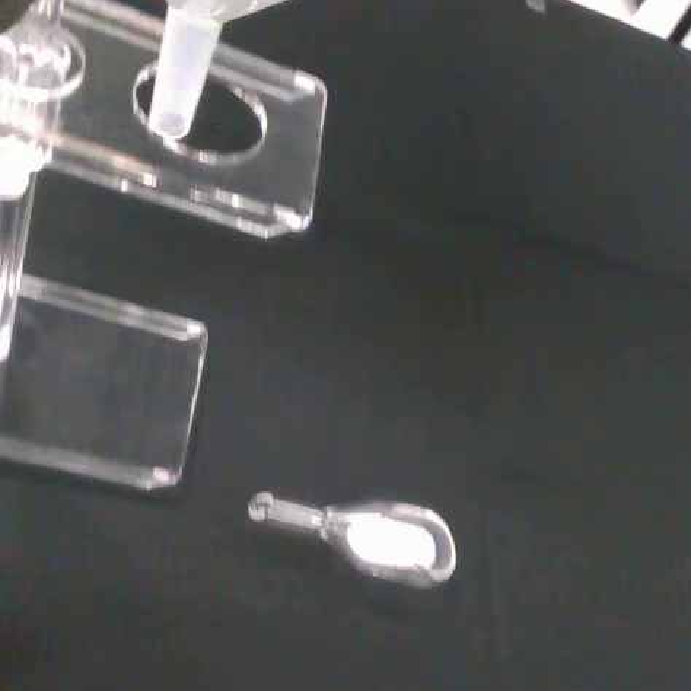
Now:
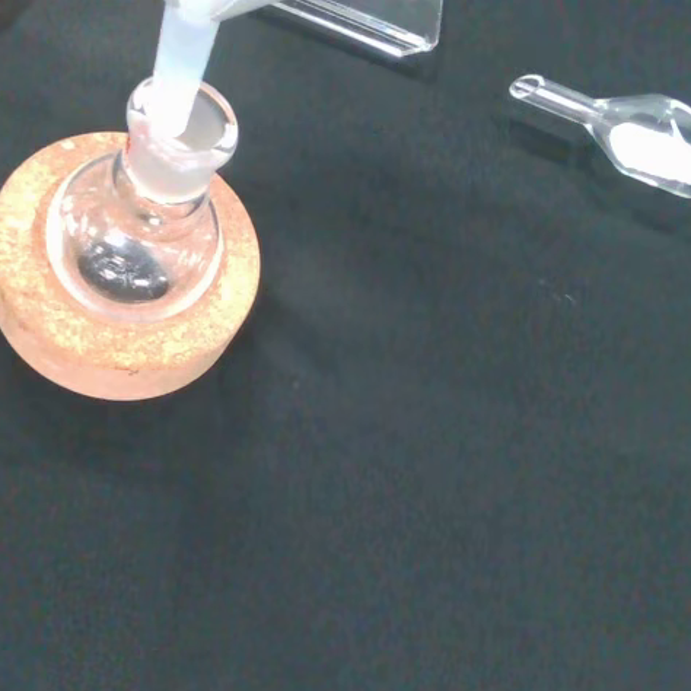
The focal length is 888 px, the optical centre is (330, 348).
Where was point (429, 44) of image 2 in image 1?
[173, 476]
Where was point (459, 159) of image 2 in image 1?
[200, 582]
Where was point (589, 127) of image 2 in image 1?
[324, 535]
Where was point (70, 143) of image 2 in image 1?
out of view
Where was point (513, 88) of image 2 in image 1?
[255, 505]
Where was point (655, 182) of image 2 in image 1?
[391, 577]
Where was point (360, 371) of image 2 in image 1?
out of view
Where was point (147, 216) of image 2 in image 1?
out of view
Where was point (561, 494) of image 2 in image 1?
out of view
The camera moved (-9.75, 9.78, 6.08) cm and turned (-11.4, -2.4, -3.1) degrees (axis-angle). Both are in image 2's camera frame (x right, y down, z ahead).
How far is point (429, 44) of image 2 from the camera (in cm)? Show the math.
Match in image 1: (173, 476)
Lens distortion: small
With the camera's turn undone = (173, 476) rotated by (11.4, 2.4, 3.1) degrees = (210, 291)
Parallax in y = 291 − 44 = 247 px
Pixels from centre = 291 − 348 = -57 px
Depth = (focal length × move down − pixels from centre × move ahead) ÷ parallax = (888 × 9.78 − (-57) × 6.08) ÷ 247 = (8684.64 − (-346.56)) ÷ 247 = 9031.2 ÷ 247 = 36.6 cm
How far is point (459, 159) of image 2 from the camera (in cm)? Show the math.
Match in image 1: (200, 582)
Lens distortion: small
With the camera's turn undone = (200, 582) rotated by (11.4, 2.4, 3.1) degrees = (234, 393)
Parallax in y = 393 − 159 = 234 px
Pixels from centre = 393 − 348 = 45 px
Depth = (focal length × move down − pixels from centre × move ahead) ÷ parallax = (888 × 9.78 − 45 × 6.08) ÷ 234 = (8684.64 − 273.6) ÷ 234 = 8411.04 ÷ 234 = 35.9 cm
